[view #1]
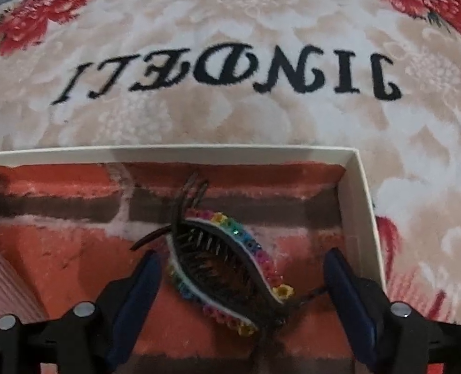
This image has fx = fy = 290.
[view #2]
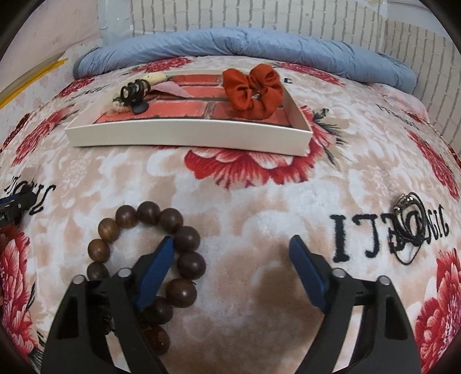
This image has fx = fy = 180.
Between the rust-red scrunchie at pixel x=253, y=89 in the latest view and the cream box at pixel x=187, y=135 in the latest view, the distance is 119 mm.
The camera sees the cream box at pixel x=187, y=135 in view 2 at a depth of 173 mm.
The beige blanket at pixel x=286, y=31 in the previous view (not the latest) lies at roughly 214 mm from the camera.
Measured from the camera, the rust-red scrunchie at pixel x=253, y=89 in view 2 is 215 mm away.
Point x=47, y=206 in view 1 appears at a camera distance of 151 mm.
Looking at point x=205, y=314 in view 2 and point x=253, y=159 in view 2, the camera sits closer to point x=205, y=314 in view 2.
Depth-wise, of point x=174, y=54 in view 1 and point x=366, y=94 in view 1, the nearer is point x=366, y=94 in view 1.
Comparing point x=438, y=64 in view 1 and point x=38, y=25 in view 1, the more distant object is point x=38, y=25 in view 1.
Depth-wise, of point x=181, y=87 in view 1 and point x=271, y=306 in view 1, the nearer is point x=271, y=306 in view 1.
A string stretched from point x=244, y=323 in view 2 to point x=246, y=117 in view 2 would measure 228 mm.
